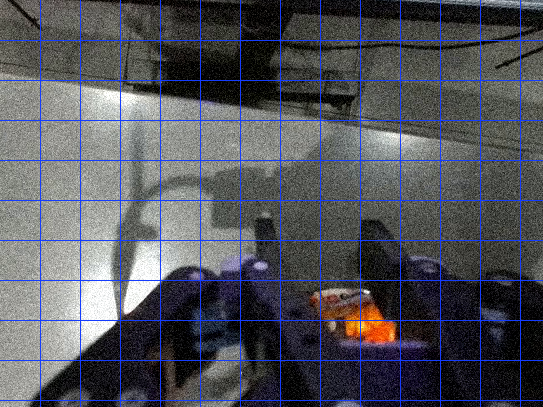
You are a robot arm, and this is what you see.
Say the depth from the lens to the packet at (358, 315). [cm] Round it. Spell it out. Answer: twenty-one centimetres
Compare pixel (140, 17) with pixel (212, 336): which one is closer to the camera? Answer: pixel (212, 336)
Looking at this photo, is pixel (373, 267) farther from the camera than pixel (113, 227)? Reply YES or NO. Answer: NO
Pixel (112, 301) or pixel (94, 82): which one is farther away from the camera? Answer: pixel (94, 82)
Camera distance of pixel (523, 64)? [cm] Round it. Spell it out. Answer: one hundred twenty centimetres
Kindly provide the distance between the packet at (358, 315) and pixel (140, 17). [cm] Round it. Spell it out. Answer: one hundred five centimetres
